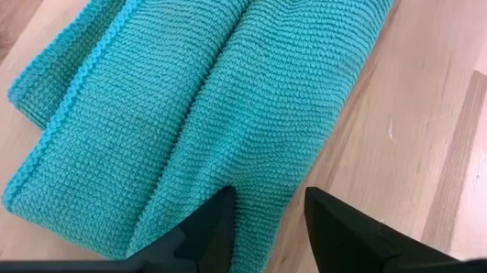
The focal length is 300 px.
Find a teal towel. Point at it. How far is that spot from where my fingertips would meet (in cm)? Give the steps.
Where the fingertips would meet: pixel (267, 201), depth ≈ 11.0 cm
Teal towel: pixel (183, 92), depth ≈ 11.0 cm
Forward = object depth - fingertip depth = 11.0 - 11.0 = 0.0 cm
Right of the fingertips ≈ -3.1 cm
Down from the fingertips ≈ -4.0 cm
Straight-line distance = sqrt(forward^2 + right^2 + down^2) = sqrt(0.0^2 + (-3.1)^2 + (-4.0)^2) = 5.1 cm
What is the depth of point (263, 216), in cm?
10.6
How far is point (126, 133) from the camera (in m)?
0.108
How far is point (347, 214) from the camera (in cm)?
8.0
